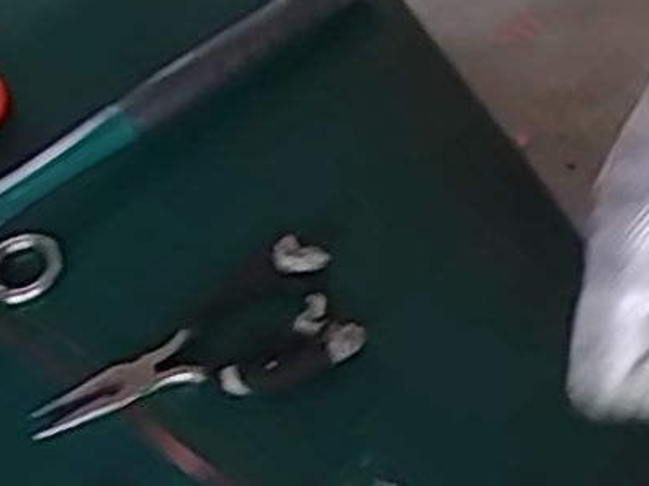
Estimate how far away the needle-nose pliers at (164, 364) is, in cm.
45.5
